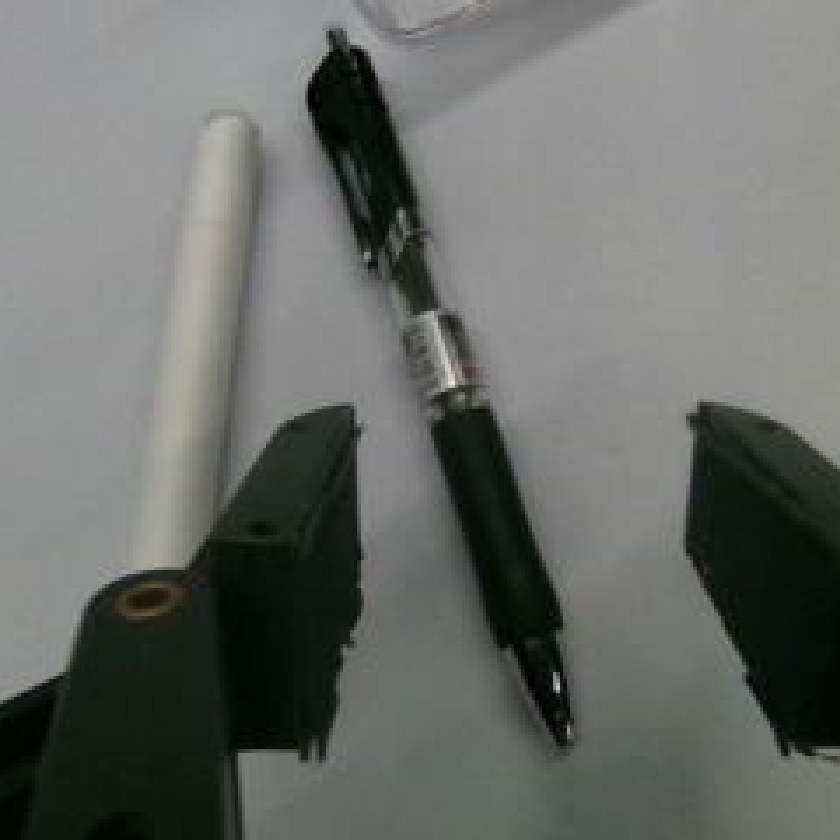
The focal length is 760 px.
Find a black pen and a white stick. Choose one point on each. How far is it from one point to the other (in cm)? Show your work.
Black pen: pixel (442, 369), depth ≈ 13.1 cm
White stick: pixel (194, 330), depth ≈ 13.6 cm
Gap in the image plane ≈ 4.5 cm
Depth gap = 13.6 - 13.1 = 0.5 cm
Total distance = √(gap in the image plane² + depth gap²) = √(4.5² + 0.5²) = 4.5 cm
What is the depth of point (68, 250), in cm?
15.4
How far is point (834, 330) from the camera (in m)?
0.140
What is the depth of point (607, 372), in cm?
14.0
